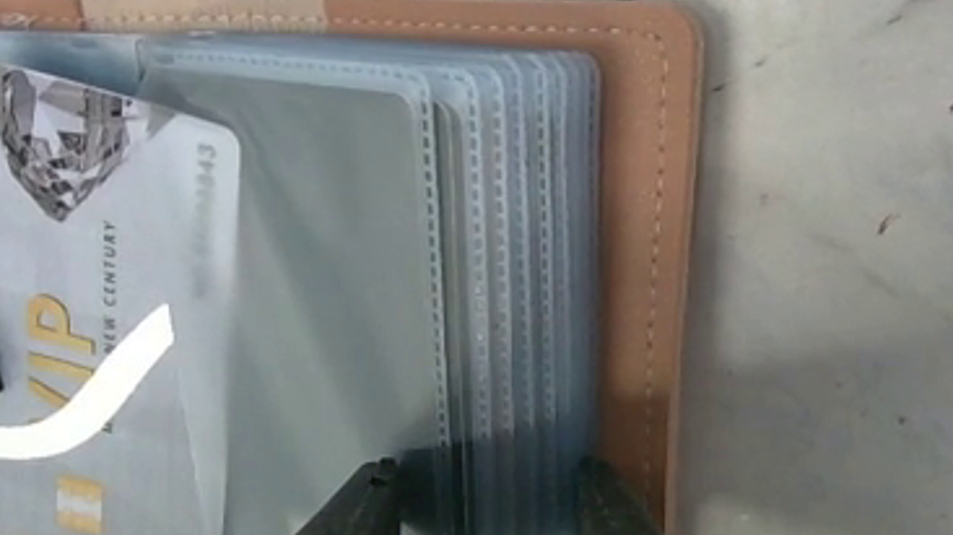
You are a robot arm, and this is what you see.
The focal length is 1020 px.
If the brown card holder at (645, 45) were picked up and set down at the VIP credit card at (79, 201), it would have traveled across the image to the left.
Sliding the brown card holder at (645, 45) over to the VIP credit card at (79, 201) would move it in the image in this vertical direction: down.
